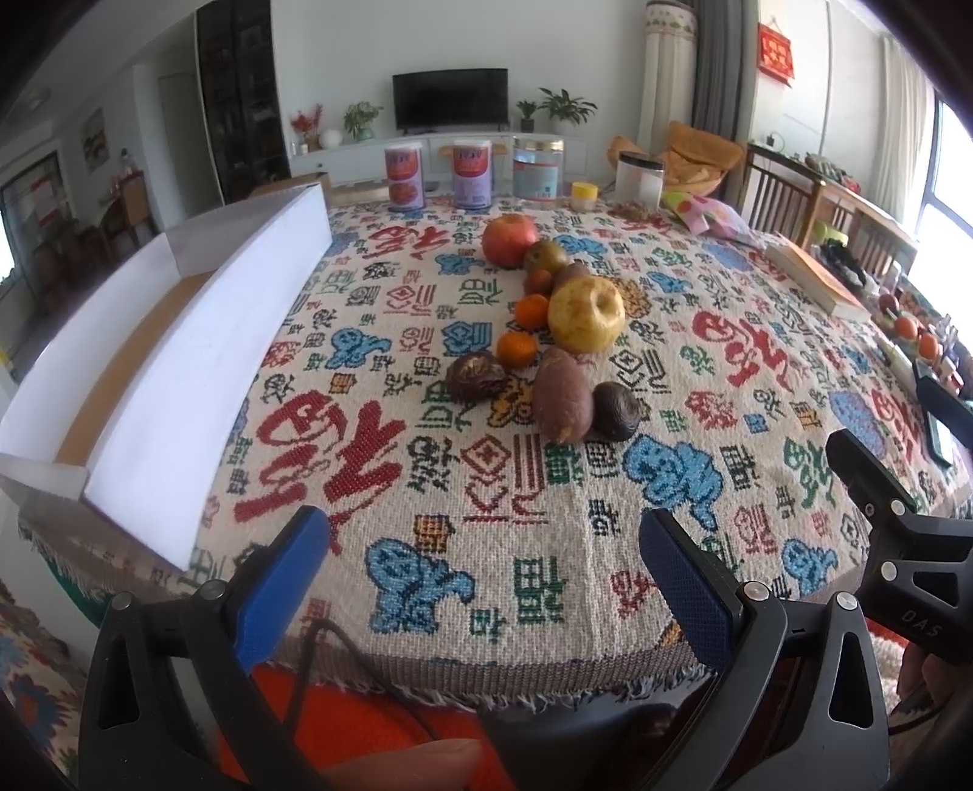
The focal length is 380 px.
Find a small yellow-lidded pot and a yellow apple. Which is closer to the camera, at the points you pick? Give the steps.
Small yellow-lidded pot: at (583, 196), depth ≈ 55.0 cm
Yellow apple: at (585, 315), depth ≈ 26.5 cm
Depths: 26.5 < 55.0
Answer: yellow apple
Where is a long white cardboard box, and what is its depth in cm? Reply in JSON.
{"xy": [182, 364], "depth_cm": 19.0}
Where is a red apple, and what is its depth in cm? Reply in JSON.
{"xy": [509, 240], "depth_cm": 37.8}
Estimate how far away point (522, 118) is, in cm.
221.6
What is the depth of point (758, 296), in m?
0.396
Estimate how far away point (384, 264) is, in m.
0.429
